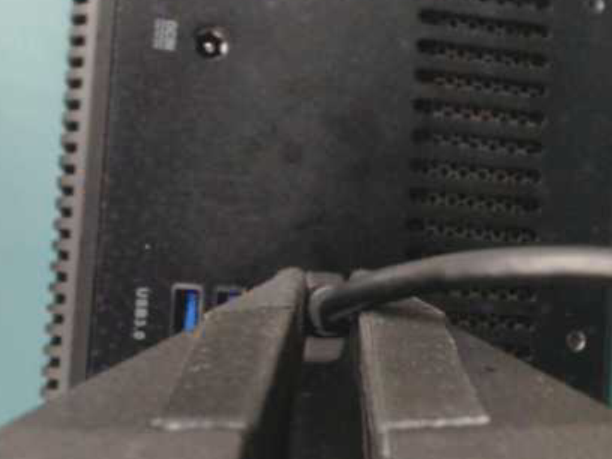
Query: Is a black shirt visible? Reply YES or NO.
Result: NO
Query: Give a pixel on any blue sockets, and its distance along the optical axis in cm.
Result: column 188, row 308, 19 centimetres
